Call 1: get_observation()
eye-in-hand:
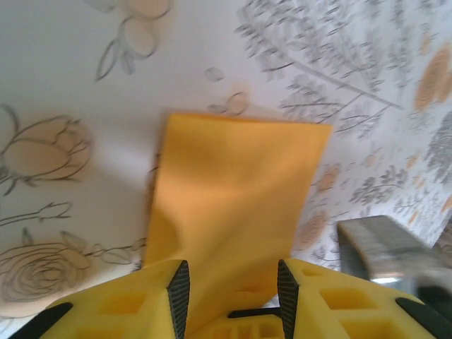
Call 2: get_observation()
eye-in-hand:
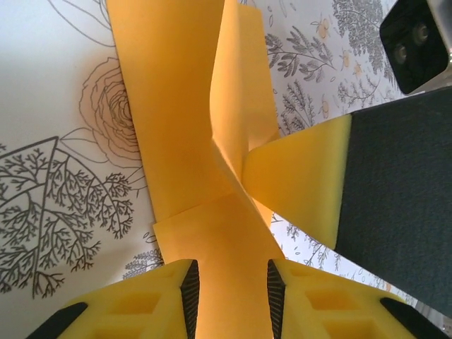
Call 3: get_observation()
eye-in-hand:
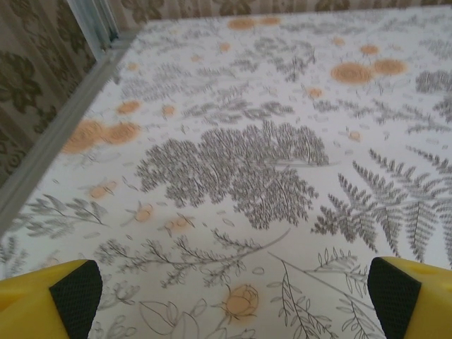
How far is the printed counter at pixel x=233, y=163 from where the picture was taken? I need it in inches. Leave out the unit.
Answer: 8.9
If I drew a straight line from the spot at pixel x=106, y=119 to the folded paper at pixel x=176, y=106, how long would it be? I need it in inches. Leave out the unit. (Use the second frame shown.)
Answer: 1.2
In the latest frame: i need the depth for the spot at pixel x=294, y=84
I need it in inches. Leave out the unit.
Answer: 11.3
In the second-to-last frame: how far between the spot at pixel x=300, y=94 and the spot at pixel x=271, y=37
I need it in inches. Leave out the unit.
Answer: 1.7
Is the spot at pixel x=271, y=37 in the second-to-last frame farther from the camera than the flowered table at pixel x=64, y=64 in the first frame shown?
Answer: Yes
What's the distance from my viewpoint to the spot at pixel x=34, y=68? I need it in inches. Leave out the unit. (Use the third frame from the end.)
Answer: 2.3
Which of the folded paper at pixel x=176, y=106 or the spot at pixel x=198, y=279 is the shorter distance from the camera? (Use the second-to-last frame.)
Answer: spot at pixel x=198, y=279
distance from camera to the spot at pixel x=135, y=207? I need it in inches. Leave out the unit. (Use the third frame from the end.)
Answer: 3.5
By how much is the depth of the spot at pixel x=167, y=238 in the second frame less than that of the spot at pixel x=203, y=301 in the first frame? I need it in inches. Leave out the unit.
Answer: 0.9
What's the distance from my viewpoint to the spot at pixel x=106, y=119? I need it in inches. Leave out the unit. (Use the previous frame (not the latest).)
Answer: 3.8
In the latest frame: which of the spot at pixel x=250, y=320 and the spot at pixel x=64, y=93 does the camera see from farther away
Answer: spot at pixel x=64, y=93
